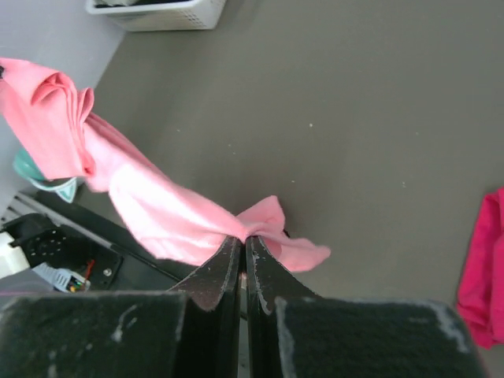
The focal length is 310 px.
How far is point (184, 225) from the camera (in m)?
0.146
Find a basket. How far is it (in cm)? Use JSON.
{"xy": [190, 15], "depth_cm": 64.7}
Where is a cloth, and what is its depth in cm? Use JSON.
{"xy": [480, 306], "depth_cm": 36.4}
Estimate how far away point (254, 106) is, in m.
0.594
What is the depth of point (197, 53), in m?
0.694
